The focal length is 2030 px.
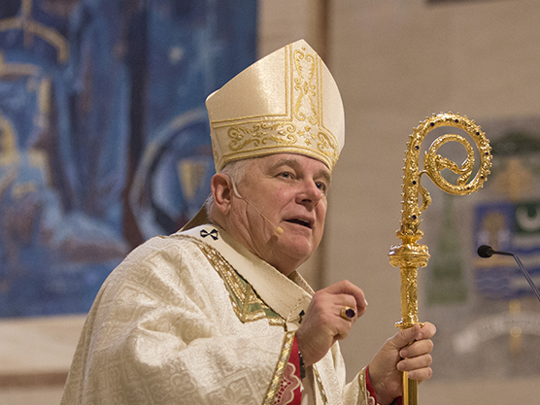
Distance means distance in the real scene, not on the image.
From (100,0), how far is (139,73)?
2.73ft

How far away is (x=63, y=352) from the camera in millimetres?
14954

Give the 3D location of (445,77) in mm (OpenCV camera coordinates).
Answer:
(1227, -877, 14180)

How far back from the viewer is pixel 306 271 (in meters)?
13.9

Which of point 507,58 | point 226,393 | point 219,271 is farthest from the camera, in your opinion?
point 507,58

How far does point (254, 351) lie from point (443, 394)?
7.75 meters

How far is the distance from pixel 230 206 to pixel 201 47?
867cm

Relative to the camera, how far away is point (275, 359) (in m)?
5.51

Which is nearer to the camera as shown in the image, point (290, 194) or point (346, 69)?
point (290, 194)

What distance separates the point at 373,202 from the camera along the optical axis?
14.1 metres

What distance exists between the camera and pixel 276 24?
580 inches

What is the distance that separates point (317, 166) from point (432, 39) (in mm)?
7642

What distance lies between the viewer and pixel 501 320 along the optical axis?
13182 mm

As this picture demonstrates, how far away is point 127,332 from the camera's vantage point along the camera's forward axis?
5.62 meters

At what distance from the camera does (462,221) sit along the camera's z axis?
538 inches

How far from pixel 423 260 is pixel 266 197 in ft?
2.41

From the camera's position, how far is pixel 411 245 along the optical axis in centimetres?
608

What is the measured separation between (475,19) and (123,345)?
29.6 feet

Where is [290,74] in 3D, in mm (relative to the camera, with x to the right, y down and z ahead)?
(75, -461, 7292)

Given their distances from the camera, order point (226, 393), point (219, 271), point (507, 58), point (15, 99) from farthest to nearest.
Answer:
point (15, 99) > point (507, 58) > point (219, 271) > point (226, 393)

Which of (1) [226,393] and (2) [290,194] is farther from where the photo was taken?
(2) [290,194]

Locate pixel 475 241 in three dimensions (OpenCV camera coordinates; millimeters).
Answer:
(1377, 260, 13570)
